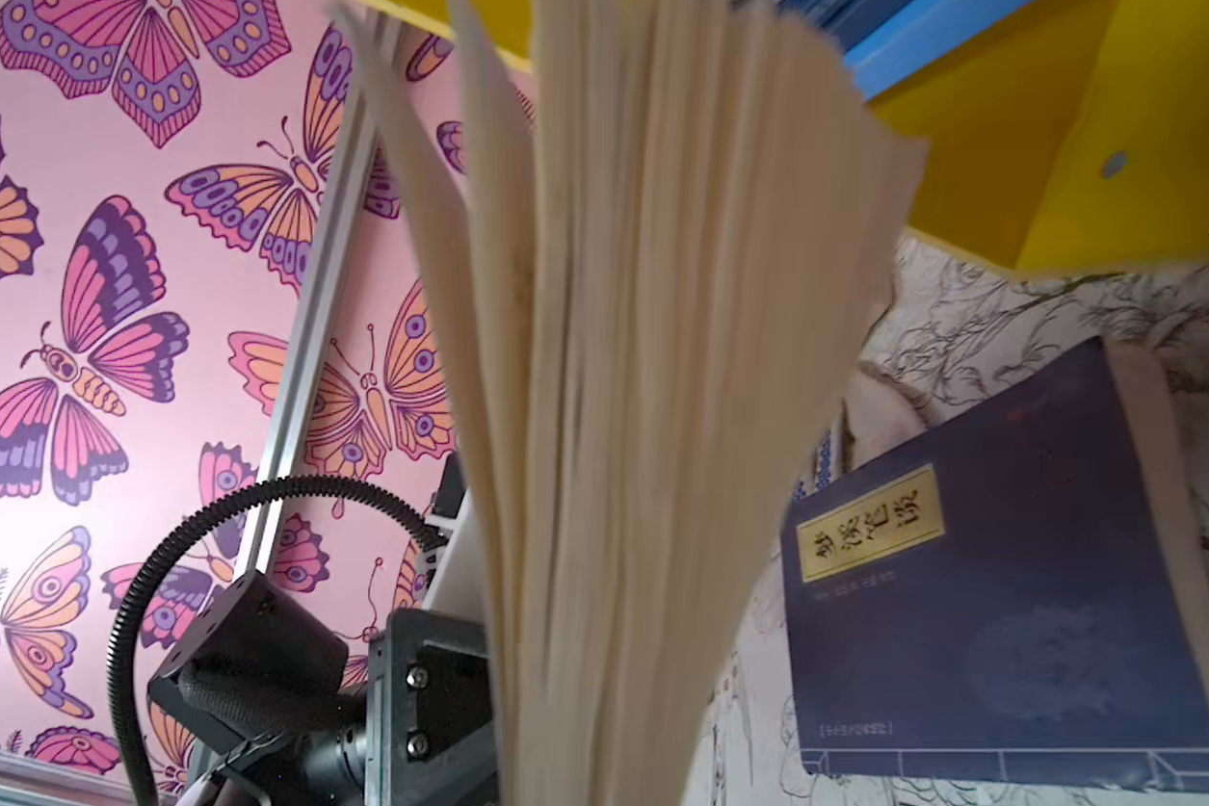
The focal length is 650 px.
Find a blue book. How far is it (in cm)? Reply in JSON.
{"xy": [998, 595], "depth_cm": 24.1}
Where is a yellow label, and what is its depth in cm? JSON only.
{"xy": [882, 523], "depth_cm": 30.4}
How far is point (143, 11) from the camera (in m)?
0.574
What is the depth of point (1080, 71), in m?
0.267
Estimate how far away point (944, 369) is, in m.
0.327
